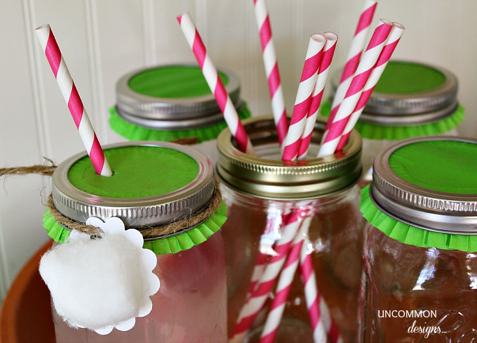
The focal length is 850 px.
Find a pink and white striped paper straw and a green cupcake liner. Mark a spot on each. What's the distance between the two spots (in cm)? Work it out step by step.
Pink and white striped paper straw: at (73, 100), depth ≈ 38.8 cm
Green cupcake liner: at (161, 242), depth ≈ 37.5 cm
Offset in the image plane ≈ 7.7 cm
Depth offset = 38.8 - 37.5 = 1.3 cm
Total distance = √(offset in the image plane² + depth offset²) = √(7.7² + 1.3²) = 7.8 cm
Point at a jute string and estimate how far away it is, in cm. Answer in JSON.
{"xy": [142, 229], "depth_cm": 37.0}
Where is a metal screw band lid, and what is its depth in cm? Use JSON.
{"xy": [135, 205], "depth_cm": 36.6}
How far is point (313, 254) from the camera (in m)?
0.45
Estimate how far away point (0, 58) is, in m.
0.49
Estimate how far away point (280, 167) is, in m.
0.42
